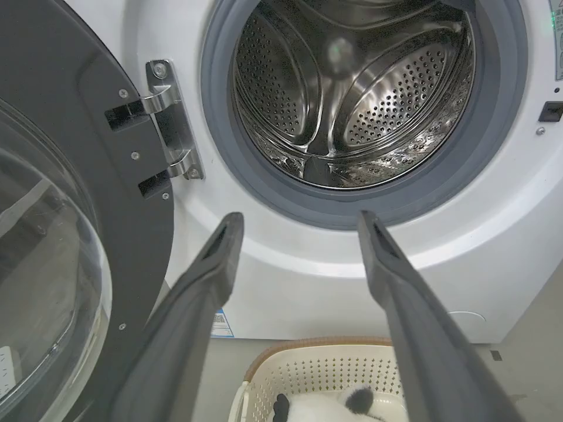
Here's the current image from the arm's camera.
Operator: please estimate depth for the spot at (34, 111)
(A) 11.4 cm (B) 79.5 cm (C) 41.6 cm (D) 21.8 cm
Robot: D
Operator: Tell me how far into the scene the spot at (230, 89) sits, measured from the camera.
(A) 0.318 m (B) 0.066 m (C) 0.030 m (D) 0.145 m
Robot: A
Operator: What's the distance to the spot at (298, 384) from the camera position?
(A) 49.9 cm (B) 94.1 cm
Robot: A
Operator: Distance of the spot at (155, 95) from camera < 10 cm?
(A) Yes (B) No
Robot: B
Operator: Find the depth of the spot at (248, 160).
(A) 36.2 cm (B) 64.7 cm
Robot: A
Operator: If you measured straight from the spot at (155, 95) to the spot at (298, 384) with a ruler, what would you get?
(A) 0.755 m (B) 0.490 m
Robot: B
